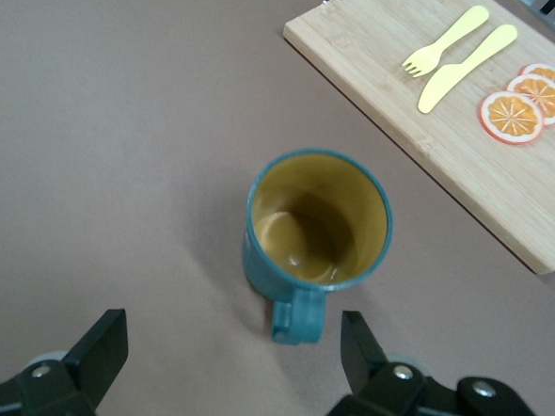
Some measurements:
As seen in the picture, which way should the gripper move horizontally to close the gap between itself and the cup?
right
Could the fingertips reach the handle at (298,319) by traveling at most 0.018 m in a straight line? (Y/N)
N
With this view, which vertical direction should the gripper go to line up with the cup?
up
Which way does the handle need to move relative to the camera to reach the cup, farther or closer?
farther
